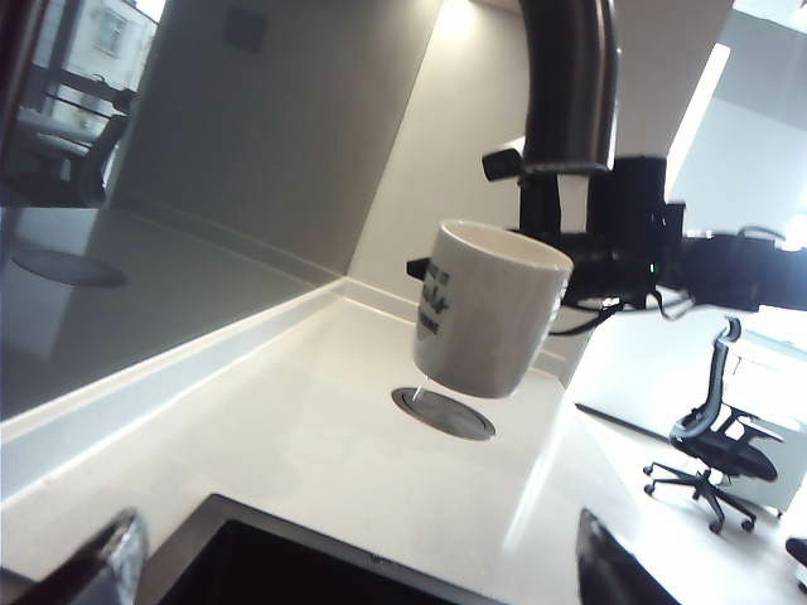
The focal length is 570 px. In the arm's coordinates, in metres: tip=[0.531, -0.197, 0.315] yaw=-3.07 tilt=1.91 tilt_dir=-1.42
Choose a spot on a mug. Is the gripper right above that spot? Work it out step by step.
Mug: pixel (494, 282)
Going straight down, the gripper lands: below the picture
Offset right in the picture ≈ 0.053 m
Offset up in the picture ≈ 0.244 m
Picture right, in the arm's axes = (cos(yaw), sin(yaw)) = (cos(-3.07), sin(-3.07)) = (-0.997, -0.072)
Picture up, in the arm's axes = (-sin(yaw), cos(yaw)) = (0.072, -0.997)
Move = offset right × picture right + offset up × picture up = 0.053 × (-0.997, -0.072) + 0.244 × (0.072, -0.997) = (-0.035, -0.247) m
Target = tip + move = (0.531, -0.197) + (-0.035, -0.247) = (0.496, -0.444) m
Length of the move = √((-0.035)² + (-0.247)²) = 0.249 m
Lined up (within 0.02 m)? 0.249 ≥ 0.02, so no
